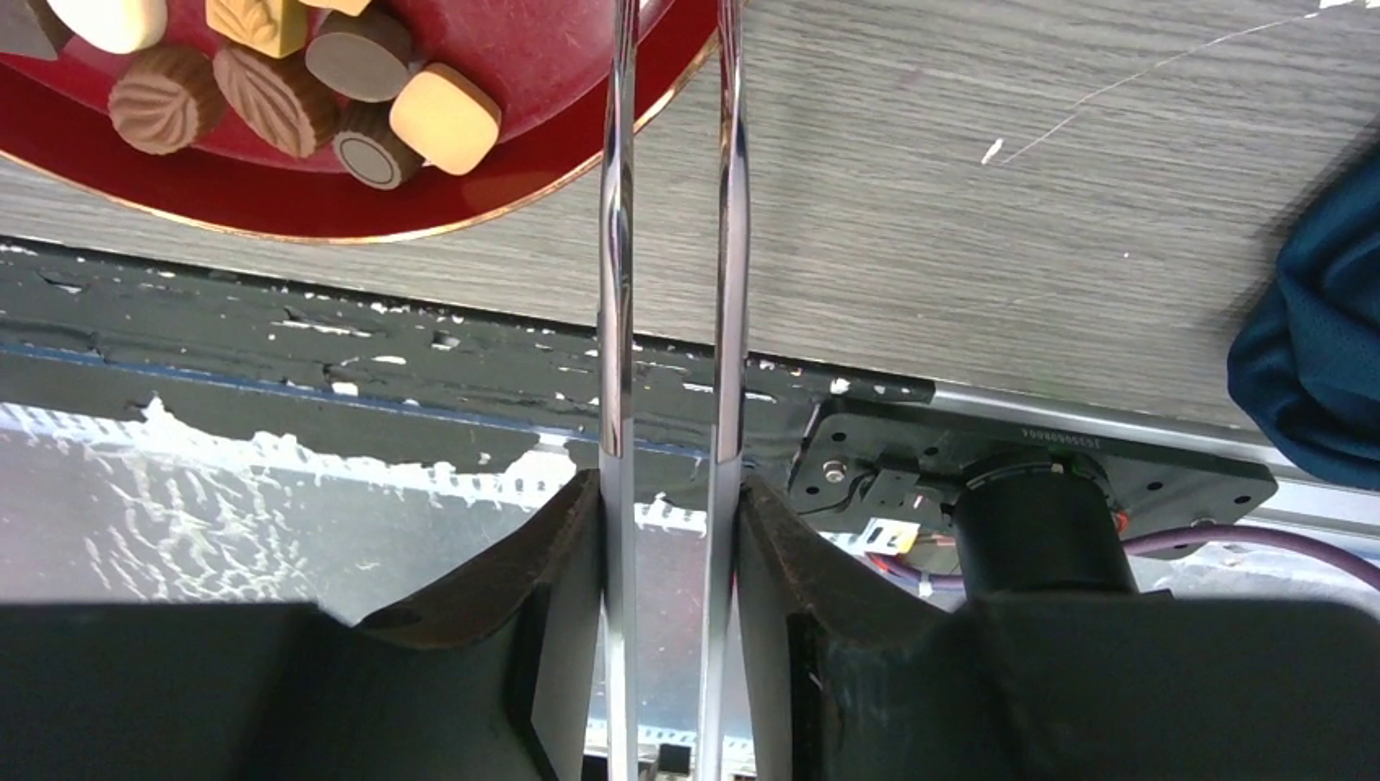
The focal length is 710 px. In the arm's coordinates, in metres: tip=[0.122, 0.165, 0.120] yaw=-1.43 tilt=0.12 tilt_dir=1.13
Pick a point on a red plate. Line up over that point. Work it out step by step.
Red plate: pixel (529, 47)
Spot straight below the gripper: (707, 201)
Gap right in the image ~ -0.051 m
Gap up in the image ~ 0.049 m
Image right, in the arm's axes = (cos(yaw), sin(yaw)) = (cos(-1.43), sin(-1.43)) = (0.140, -0.990)
Image up, in the arm's axes = (-sin(yaw), cos(yaw)) = (0.990, 0.140)
Move = gap right * image right + gap up * image up = -0.051 * (0.140, -0.990) + 0.049 * (0.990, 0.140) = (0.041, 0.057) m
Target = tip + move = (0.122, 0.165) + (0.041, 0.057) = (0.163, 0.222) m
Distance to move = sqrt(0.041**2 + 0.057**2) = 0.070 m
Lined up before the move (within 0.02 m)? 0.070 >= 0.02, so no
